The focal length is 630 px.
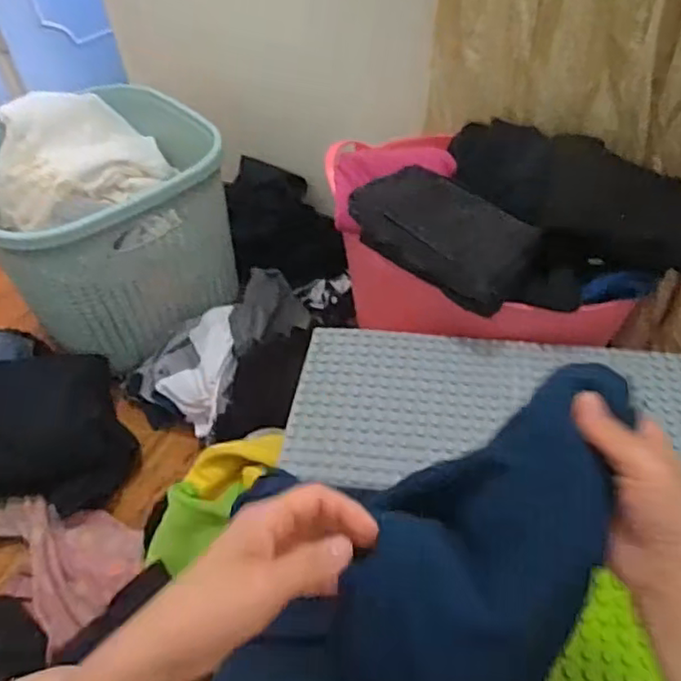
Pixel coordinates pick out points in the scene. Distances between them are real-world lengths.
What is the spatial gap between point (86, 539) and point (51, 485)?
0.457 feet

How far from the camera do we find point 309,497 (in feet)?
1.23

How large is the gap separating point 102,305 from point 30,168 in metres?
0.27

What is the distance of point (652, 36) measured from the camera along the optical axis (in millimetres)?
730

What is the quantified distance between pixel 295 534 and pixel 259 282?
0.76m

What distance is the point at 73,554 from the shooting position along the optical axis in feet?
2.96

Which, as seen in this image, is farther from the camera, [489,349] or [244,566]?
[489,349]

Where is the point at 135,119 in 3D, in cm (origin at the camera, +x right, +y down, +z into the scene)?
(-38.1, -41.4, 118.9)

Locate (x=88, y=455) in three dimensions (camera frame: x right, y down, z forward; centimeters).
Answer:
(-39.8, 18.1, 103.4)

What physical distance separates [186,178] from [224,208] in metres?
0.16

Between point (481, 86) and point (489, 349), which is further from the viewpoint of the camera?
point (481, 86)

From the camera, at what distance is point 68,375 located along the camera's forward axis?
1030 mm

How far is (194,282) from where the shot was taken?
114.9 cm

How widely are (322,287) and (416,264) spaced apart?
1.699 ft

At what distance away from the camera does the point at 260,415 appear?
3.381 ft

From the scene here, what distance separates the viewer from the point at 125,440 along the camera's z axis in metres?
1.05

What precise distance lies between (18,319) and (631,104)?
44.71 inches

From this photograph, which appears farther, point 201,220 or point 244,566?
point 201,220

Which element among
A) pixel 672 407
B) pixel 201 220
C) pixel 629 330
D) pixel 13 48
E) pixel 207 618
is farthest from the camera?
pixel 13 48

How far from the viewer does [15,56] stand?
5.657 ft

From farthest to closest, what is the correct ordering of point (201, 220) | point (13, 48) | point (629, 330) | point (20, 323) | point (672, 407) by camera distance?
1. point (13, 48)
2. point (20, 323)
3. point (201, 220)
4. point (629, 330)
5. point (672, 407)

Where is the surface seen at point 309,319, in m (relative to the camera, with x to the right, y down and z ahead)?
(-0.056, -0.039, 1.160)

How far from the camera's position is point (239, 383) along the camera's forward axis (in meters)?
1.02
